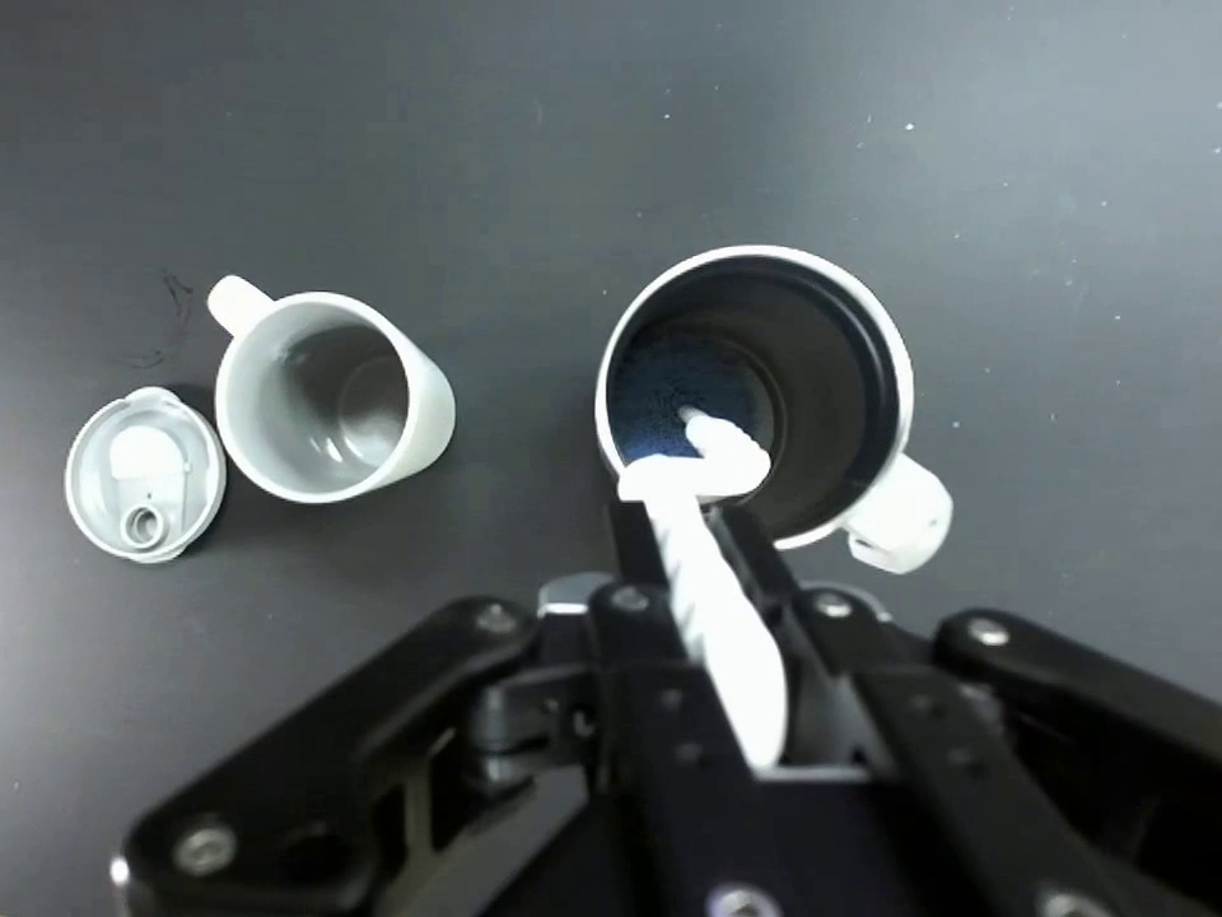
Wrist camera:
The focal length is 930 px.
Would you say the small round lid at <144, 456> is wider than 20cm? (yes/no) no
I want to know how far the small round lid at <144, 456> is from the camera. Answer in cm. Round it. 51
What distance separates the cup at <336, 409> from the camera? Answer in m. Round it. 0.50
